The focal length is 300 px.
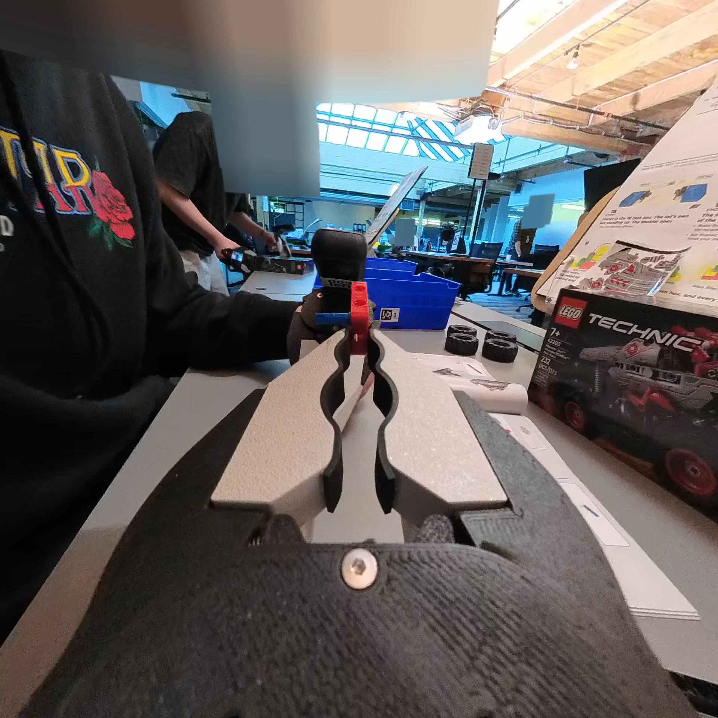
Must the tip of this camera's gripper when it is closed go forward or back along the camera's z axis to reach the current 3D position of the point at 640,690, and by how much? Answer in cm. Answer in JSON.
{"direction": "back", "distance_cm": 11.2}

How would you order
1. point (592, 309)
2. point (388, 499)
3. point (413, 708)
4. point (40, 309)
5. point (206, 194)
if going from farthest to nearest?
point (206, 194), point (592, 309), point (40, 309), point (388, 499), point (413, 708)

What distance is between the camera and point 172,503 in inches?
2.46

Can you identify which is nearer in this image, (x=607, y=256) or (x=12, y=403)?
(x=12, y=403)

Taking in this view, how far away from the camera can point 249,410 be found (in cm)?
8.6

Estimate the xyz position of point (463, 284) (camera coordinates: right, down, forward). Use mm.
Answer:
(1356, -971, 3921)

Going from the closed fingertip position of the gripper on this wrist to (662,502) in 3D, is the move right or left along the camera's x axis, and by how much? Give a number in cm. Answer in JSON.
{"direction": "right", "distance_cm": 23.8}

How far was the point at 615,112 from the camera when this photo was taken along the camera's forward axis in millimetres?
4918

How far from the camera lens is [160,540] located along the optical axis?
57 millimetres

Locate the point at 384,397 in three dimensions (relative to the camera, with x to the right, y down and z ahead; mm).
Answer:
(9, 13, 102)

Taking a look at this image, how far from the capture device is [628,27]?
3514 mm

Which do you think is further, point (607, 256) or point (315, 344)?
point (607, 256)

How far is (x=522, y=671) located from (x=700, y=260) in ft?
1.67

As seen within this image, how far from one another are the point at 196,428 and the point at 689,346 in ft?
1.35

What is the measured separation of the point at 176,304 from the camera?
0.36 metres

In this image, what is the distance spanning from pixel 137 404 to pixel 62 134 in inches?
8.49

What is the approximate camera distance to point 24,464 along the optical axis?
185mm

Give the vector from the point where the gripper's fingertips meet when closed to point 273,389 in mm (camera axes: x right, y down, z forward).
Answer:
(-27, 24, -58)

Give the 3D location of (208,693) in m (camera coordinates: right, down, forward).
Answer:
(-0.019, 0.042, 0.038)

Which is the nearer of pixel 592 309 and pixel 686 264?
pixel 592 309

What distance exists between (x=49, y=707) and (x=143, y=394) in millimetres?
319

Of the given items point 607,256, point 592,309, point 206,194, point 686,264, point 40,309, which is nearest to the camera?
point 40,309

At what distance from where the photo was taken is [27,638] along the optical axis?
0.13 metres

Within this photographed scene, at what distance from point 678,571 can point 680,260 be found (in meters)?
0.36

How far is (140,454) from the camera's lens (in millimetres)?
238

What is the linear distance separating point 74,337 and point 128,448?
10.0cm

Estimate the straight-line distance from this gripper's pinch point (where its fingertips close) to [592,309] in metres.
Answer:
0.28
